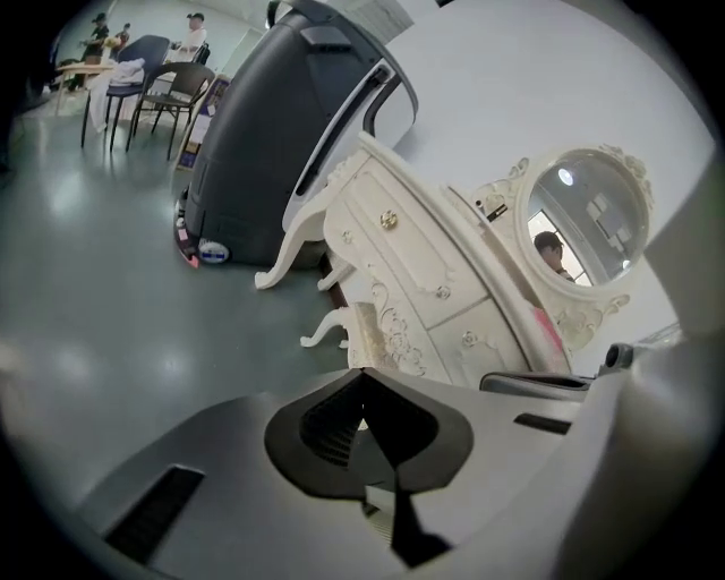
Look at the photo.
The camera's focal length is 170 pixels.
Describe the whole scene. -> A wide, tilted fisheye view shows a room with a shiny floor, a carved piece of furniture with drawers and a mirror, and a large dark machine beside it. Chairs, a table and a few people are in the background. The gripper's dark jaws fill the lower part of the view.
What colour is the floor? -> Grey-green
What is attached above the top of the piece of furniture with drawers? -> A round mirror in a carved frame
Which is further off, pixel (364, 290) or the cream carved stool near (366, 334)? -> Pixel (364, 290)
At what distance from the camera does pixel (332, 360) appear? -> About 31.6 inches
